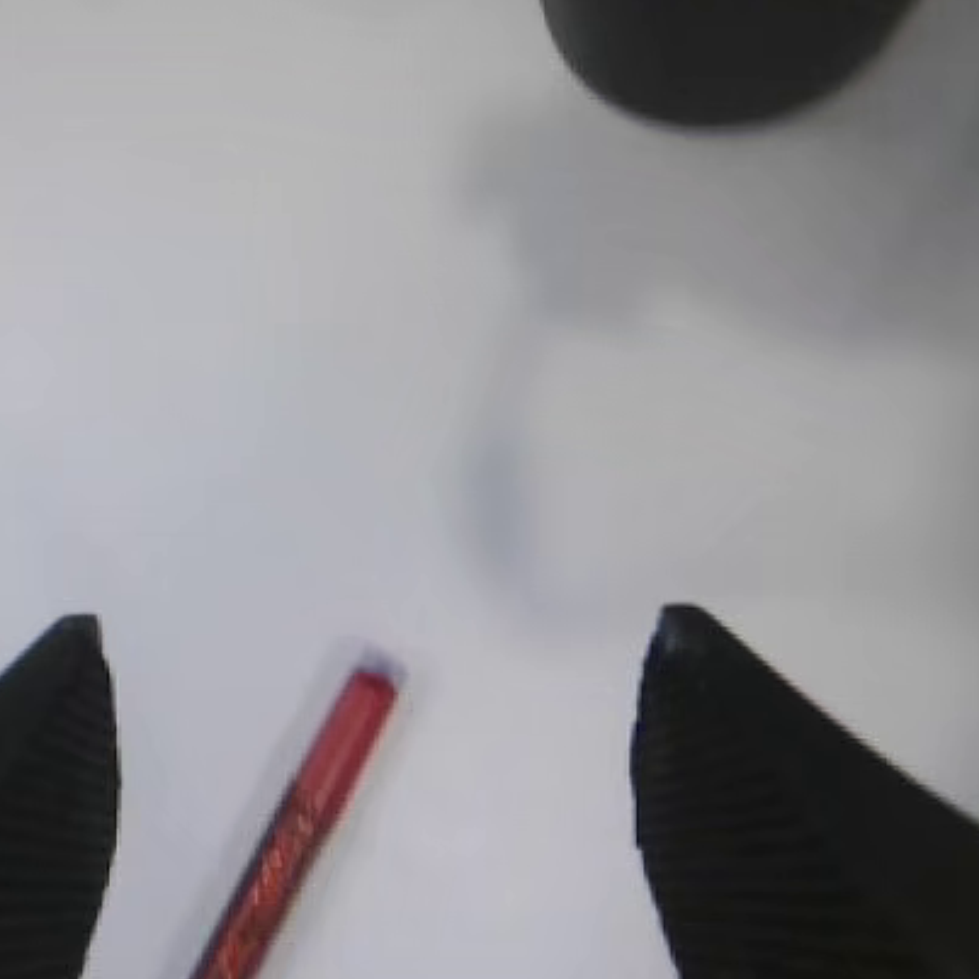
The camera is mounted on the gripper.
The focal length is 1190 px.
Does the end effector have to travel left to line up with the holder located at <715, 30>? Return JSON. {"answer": false}
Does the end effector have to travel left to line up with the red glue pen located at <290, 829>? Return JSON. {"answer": true}
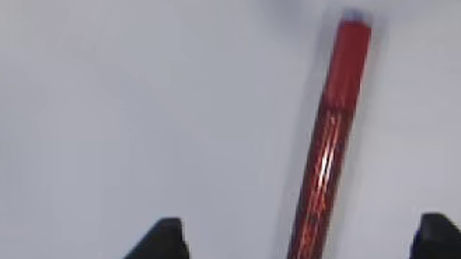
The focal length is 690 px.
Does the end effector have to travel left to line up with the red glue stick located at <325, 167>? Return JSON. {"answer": false}
